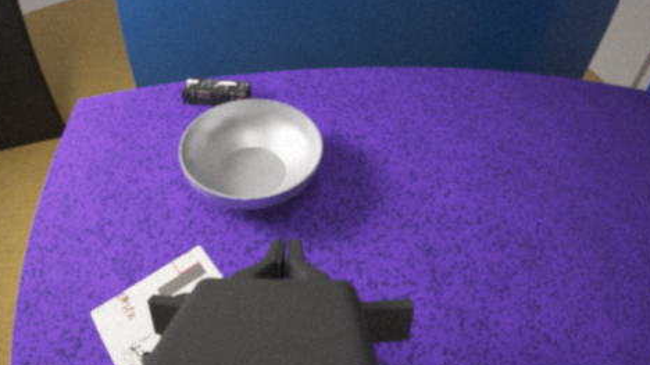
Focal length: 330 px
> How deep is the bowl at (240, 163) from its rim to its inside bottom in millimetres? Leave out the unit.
39
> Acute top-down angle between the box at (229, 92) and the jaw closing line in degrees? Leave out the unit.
5
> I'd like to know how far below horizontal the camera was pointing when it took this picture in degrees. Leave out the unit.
49
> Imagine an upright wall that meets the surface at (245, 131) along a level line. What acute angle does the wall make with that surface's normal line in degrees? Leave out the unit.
38
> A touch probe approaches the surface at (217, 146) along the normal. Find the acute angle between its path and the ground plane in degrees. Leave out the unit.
56
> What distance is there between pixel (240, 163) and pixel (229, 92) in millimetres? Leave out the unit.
104
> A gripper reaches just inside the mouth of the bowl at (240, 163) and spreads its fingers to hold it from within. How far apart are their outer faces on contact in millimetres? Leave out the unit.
125
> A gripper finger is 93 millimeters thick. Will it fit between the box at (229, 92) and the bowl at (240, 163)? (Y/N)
N.
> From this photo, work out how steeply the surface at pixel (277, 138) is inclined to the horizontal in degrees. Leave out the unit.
34
